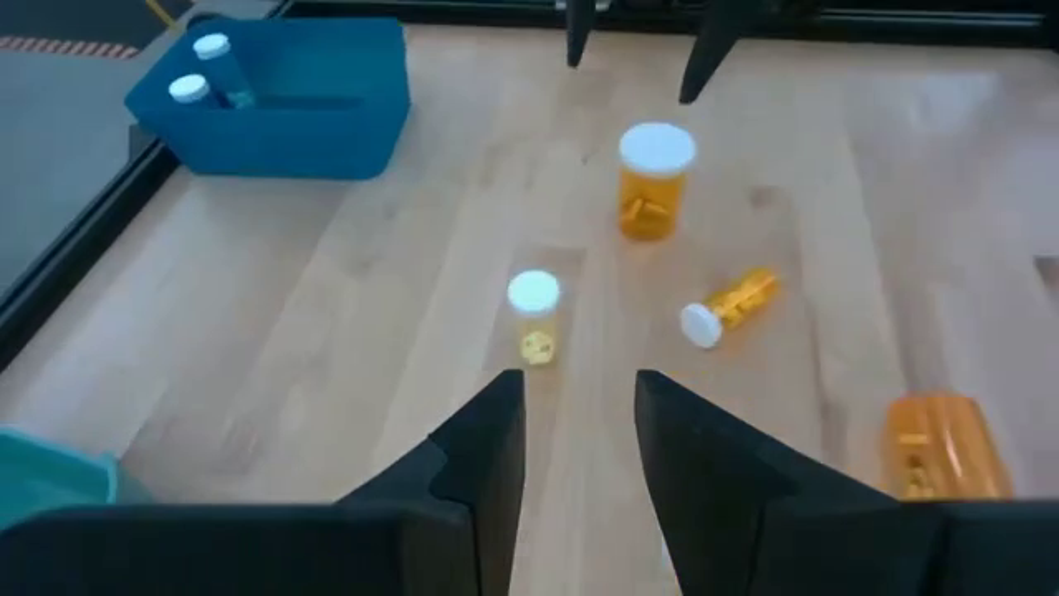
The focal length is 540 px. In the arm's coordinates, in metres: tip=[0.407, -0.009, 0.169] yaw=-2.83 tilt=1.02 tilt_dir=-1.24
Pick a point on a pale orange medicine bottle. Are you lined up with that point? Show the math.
Pale orange medicine bottle: pixel (656, 148)
Where the gripper would land if lowered straight down: (572, 578)
Error right in the picture ~ 0.060 m
Error up in the picture ~ 0.218 m
Picture right, in the arm's axes = (cos(yaw), sin(yaw)) = (cos(-2.83), sin(-2.83)) = (-0.952, -0.307)
Picture up, in the arm's axes = (-sin(yaw), cos(yaw)) = (0.307, -0.952)
Move = error right * picture right + error up * picture up = 0.060 * (-0.952, -0.307) + 0.218 * (0.307, -0.952) = (0.010, -0.226) m
New position = tip + move = (0.407, -0.009) + (0.010, -0.226) = (0.417, -0.235) m
Length of the move = sqrt(0.010**2 + (-0.226)**2) = 0.226 m
Lined up (within 0.02 m)? 0.226 >= 0.02, so no
